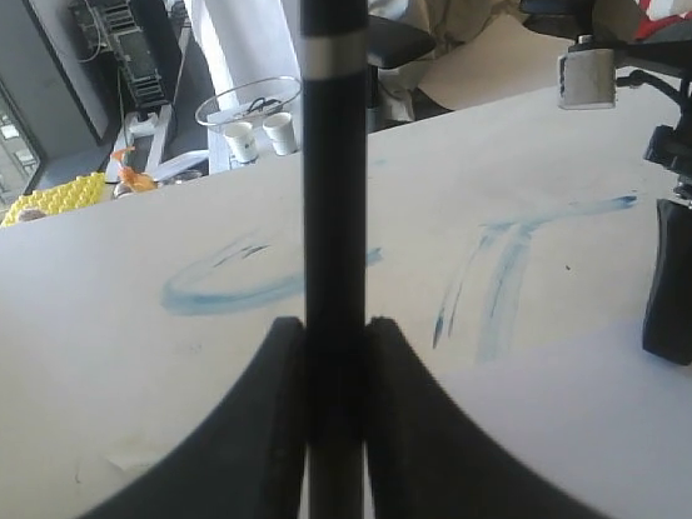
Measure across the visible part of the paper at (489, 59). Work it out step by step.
Real size ≈ 30.4 cm
Edges: (425, 76), (568, 40)
Size in the image = √((568 − 425)² + (76 − 40)²) = 147 px
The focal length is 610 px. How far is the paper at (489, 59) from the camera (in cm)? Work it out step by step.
Depth = focal length × real size / size in the image = 610 × 30.4 / 147 = 126.1 cm
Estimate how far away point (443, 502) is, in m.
0.063
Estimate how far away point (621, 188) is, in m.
0.413
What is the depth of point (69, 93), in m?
2.156
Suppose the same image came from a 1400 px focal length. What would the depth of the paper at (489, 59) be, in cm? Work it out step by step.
Depth = focal length × real size / size in the image = 1400 × 30.4 / 147 = 289.5 cm
